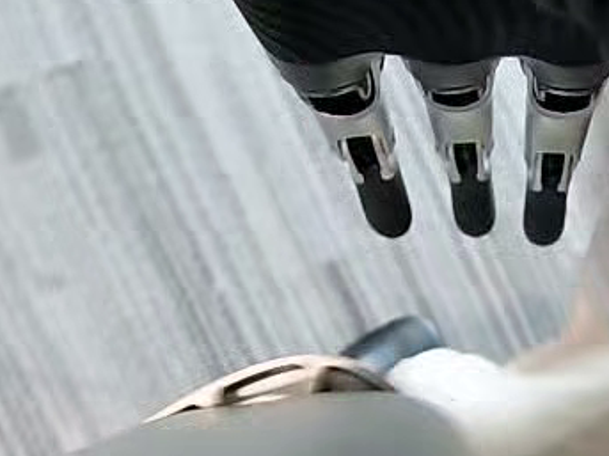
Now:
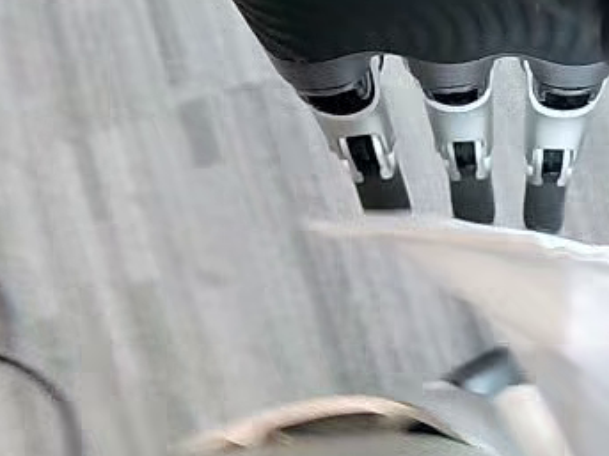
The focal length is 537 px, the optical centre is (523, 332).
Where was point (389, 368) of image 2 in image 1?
[266, 355]
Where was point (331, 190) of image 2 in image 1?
[176, 176]
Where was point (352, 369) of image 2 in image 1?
[226, 361]
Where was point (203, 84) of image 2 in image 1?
[11, 70]
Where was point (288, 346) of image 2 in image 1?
[150, 345]
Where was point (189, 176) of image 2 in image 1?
[7, 172]
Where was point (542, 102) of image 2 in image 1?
on the gripper
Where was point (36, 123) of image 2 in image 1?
out of view
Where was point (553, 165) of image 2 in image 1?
on the gripper
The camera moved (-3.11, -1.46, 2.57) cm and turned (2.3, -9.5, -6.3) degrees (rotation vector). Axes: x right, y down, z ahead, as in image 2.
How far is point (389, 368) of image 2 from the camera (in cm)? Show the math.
Same point in image 1: (266, 355)
Lens distortion: small
Without the rotation = (266, 355) rotated by (-2.3, 9.5, 6.3) degrees = (366, 353)
Shift in x = 366 − 389 = -23 px
Pixels from centre = 366 − 523 = -157 px
Depth = (focal length × move right − pixels from centre × move ahead) / shift = (537 × (-3.11) − (-157) × 2.57) / (-23) = (-1670.07 − (-403.49)) / (-23) = -1266.58 / (-23) = 55.1 cm
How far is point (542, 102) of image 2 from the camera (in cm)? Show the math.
Same point in image 1: it moves with the camera, so can't triangulate
Depth by eye ≈ 13.7 cm
